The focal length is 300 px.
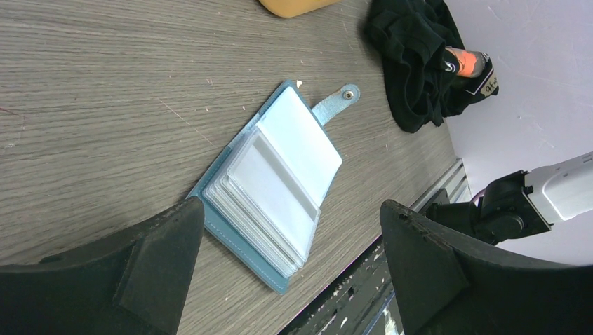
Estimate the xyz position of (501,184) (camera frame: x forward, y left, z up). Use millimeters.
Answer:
(416, -283, -24)

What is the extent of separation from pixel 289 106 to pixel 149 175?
13.4 centimetres

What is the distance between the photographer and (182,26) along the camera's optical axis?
212mm

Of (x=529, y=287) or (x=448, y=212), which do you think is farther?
(x=448, y=212)

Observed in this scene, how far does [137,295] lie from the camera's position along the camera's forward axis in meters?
0.087

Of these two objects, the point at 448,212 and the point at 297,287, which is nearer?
the point at 297,287

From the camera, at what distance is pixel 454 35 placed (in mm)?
652

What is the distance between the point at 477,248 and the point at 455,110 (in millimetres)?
643

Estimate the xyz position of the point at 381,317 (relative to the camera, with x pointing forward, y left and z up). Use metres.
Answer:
(0.331, -0.093, -0.166)

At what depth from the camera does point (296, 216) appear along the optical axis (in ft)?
0.769

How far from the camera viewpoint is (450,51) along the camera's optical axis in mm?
520

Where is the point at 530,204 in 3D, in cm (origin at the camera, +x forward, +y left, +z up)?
(37.2, -28.9, -4.6)

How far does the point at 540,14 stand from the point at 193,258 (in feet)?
2.485

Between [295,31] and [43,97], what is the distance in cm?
23.2

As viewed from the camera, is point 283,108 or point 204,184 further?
point 283,108

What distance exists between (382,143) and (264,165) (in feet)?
0.802

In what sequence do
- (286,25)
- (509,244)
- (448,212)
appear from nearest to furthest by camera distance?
(286,25) → (448,212) → (509,244)

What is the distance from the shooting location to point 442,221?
45.5 centimetres

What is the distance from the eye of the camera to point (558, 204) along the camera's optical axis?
360mm

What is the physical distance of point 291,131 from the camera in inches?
10.34

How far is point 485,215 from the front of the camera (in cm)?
41.0

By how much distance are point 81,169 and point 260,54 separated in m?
0.172

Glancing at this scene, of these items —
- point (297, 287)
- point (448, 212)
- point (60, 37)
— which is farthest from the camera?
point (448, 212)
